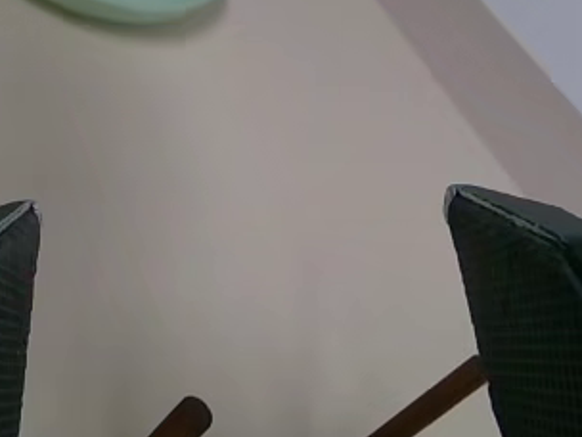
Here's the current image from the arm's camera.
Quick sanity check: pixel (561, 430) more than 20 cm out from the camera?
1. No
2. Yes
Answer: 1
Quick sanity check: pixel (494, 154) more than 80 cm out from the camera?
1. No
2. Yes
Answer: 1
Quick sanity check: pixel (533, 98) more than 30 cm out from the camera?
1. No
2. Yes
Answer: 2
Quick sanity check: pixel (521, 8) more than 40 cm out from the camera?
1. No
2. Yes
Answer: 2
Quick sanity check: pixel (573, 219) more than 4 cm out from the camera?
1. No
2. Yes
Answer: 2
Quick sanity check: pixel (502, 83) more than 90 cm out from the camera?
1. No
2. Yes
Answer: 1
